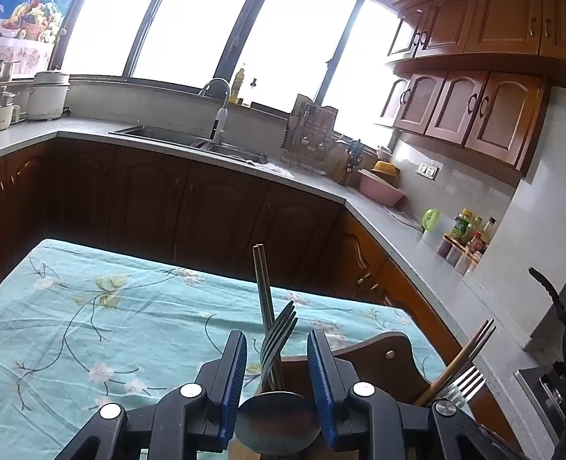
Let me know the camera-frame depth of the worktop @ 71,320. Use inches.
approximately 9.2 in
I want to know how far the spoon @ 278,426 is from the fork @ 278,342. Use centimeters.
approximately 3.7 cm
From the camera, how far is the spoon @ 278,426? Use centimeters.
approximately 8.8 cm
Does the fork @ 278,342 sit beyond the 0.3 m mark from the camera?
no
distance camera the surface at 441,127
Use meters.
approximately 1.157 m
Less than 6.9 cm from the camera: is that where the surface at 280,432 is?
no
